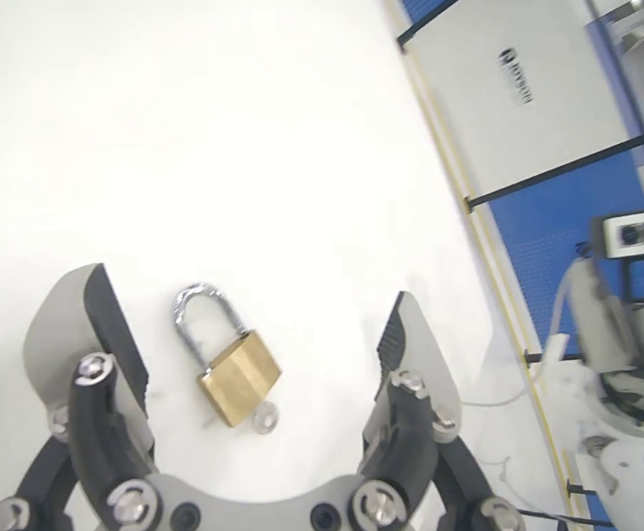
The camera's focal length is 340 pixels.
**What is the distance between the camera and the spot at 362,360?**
29.1 centimeters.

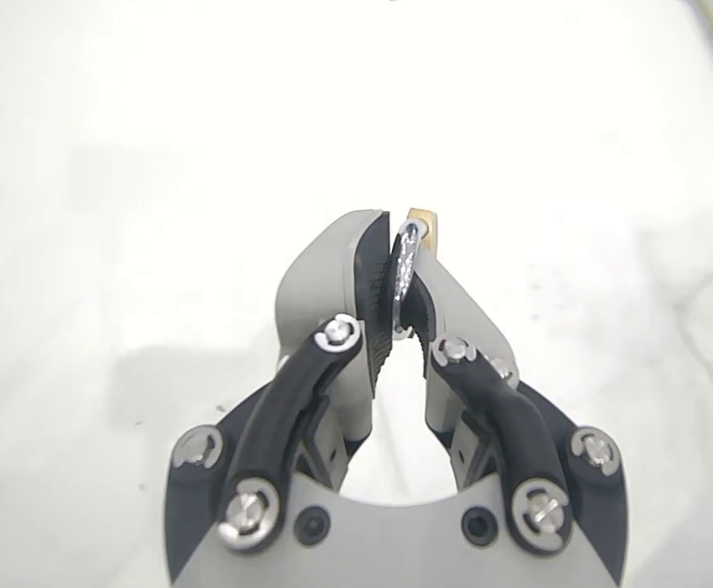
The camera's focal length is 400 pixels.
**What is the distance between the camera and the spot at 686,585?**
133.2 centimeters.

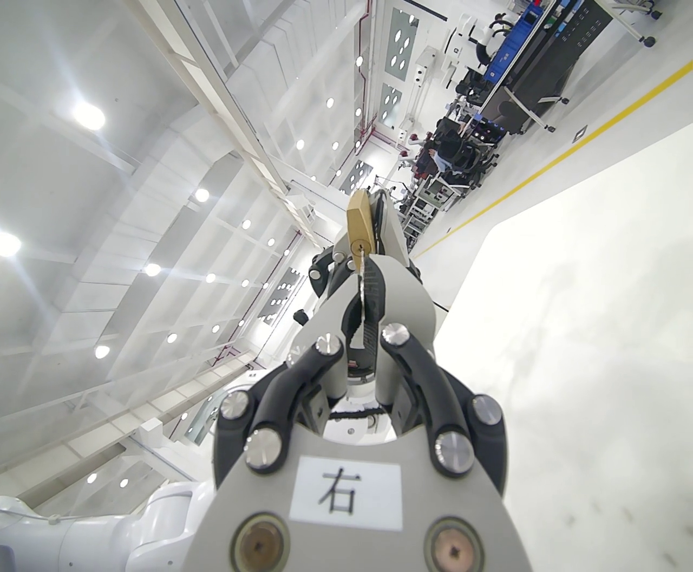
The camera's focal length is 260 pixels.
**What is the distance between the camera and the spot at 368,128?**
644.9 centimeters.

